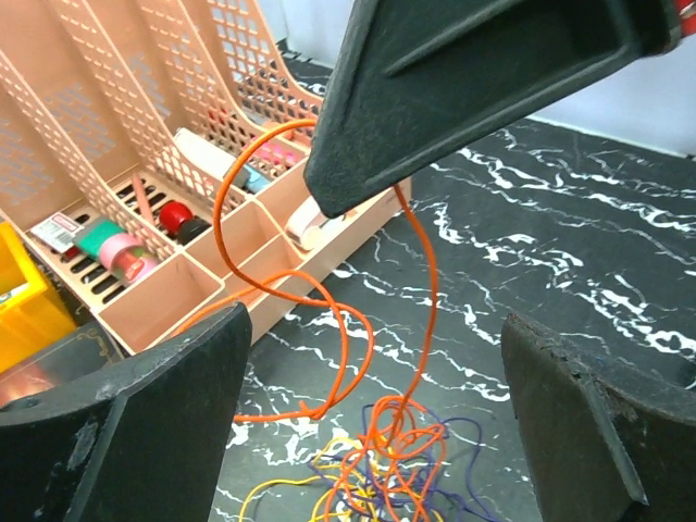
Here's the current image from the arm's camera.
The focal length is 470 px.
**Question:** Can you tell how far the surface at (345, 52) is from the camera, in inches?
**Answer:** 4.3 in

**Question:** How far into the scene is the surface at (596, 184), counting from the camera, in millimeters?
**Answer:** 529 mm

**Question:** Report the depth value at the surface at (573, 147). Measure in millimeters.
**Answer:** 574 mm

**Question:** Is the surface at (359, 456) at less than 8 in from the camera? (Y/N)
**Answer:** N

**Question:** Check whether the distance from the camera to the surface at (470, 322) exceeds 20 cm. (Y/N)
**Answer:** Y

